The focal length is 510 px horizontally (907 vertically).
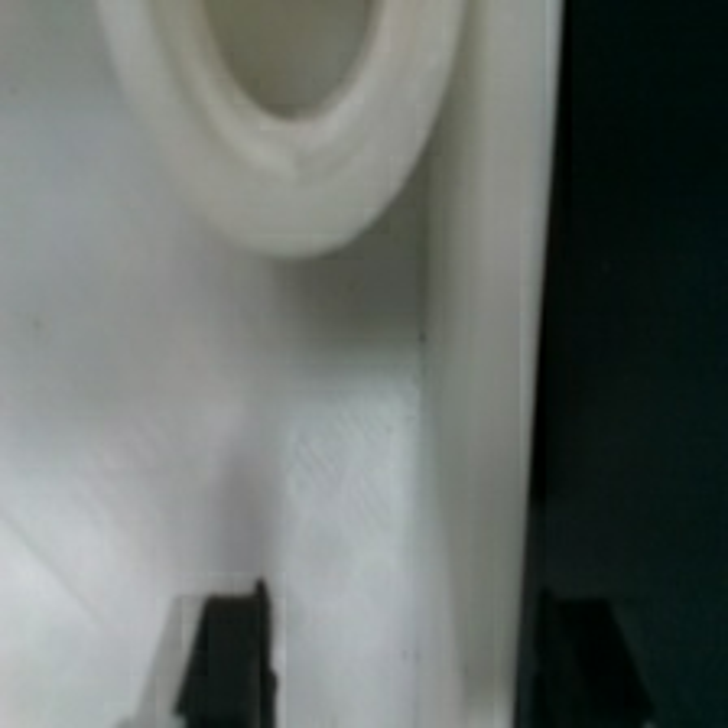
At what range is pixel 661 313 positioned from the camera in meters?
0.100

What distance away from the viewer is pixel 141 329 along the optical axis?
9.1 centimetres

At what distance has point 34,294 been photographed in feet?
0.287

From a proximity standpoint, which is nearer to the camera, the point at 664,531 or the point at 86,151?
the point at 86,151

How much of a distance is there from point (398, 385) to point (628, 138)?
0.048 meters

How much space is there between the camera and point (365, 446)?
0.328 feet

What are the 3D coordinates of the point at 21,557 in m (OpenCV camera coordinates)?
(-0.065, 0.021, 0.096)

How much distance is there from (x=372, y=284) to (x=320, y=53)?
0.024 m

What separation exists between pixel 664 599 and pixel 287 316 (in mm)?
89

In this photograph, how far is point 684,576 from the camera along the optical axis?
0.371 feet

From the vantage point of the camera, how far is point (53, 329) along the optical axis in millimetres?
89

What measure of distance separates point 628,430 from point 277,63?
7.9 cm

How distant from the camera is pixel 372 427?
0.099 meters

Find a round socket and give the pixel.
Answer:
(277, 203)

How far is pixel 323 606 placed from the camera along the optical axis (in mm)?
105

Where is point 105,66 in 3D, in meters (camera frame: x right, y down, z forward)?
(-0.042, -0.026, 0.082)

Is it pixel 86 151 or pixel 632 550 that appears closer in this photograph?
pixel 86 151
